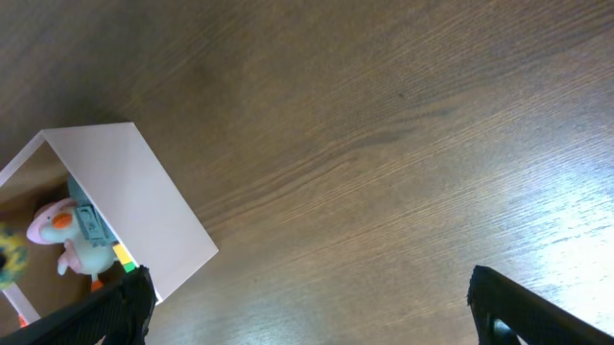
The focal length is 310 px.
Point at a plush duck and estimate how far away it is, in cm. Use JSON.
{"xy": [54, 228], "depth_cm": 37.2}
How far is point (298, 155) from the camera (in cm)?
32.5
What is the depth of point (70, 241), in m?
0.380
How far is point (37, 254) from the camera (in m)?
0.379
